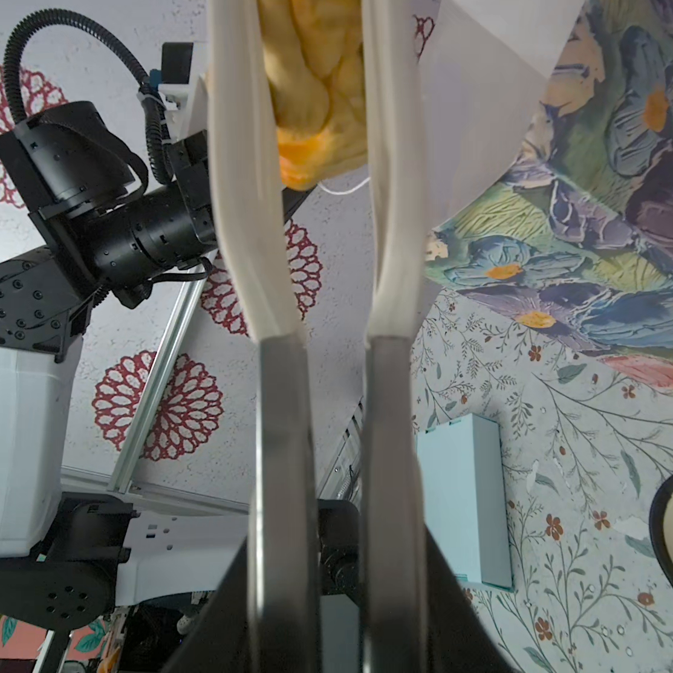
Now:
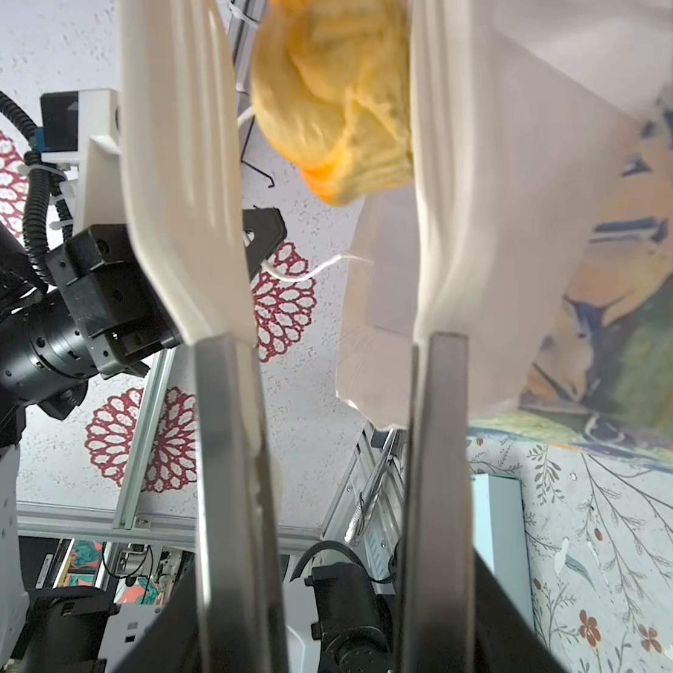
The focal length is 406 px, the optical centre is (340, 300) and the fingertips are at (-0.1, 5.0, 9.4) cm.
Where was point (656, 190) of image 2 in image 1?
[583, 50]
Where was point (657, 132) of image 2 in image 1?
[582, 22]
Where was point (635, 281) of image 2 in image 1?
[573, 96]
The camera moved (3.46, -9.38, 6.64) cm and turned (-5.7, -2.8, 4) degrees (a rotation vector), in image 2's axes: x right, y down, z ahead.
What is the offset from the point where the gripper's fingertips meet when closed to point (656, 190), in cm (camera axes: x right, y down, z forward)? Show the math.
In image 1: (583, 50)
Lens distortion: small, but non-square pixels can throw off triangulation
Depth ≈ 7.8 cm
Right of the camera = (x - centre x) · depth / focal length = (656 - 340) · 7.8 / 406 = 6.1 cm
Down from the camera = (y - centre y) · depth / focal length = (190 - 300) · 7.8 / 406 = -2.1 cm
Offset = (right, down, depth) - fingertips = (6.1, -2.1, 7.8) - (-0.1, 5.0, 9.4) = (6.2, -7.1, -1.6) cm
Between the fingers? no
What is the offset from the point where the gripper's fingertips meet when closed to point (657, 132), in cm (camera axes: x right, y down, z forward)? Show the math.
In image 1: (582, 22)
Lens distortion: small, but non-square pixels can throw off triangulation
Depth ≈ 7.6 cm
Right of the camera = (x - centre x) · depth / focal length = (657 - 340) · 7.6 / 406 = 5.9 cm
Down from the camera = (y - centre y) · depth / focal length = (132 - 300) · 7.6 / 406 = -3.1 cm
Offset = (right, down, depth) - fingertips = (5.9, -3.1, 7.6) - (-0.1, 5.0, 9.4) = (6.0, -8.1, -1.8) cm
Between the fingers? no
